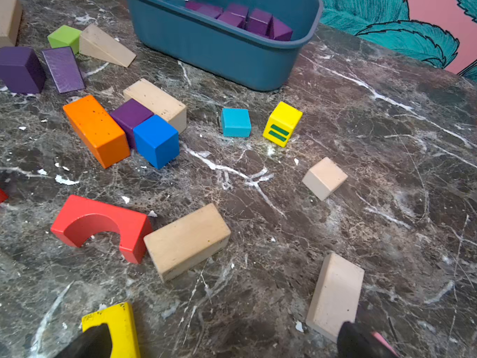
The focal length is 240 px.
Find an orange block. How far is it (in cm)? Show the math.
Location: (98, 130)
Endpoints: (75, 101), (121, 159)
Size in the image = sqrt((121 - 75)^2 + (159 - 101)^2) = 74 px
Physical size: about 6.7 cm
Distance = focal length * physical size / size in the image = 240 * 6.7 / 74 = 21.7 cm
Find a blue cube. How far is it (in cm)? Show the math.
Location: (157, 137)
Endpoints: (142, 155), (171, 126)
Size in the image = sqrt((171 - 142)^2 + (155 - 126)^2) = 41 px
Physical size: about 3.9 cm
Distance = focal length * physical size / size in the image = 240 * 3.9 / 41 = 22.8 cm
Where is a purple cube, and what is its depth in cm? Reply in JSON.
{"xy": [17, 64], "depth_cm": 23.6}
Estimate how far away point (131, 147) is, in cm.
24.3
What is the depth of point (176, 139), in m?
0.23
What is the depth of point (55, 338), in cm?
16.0
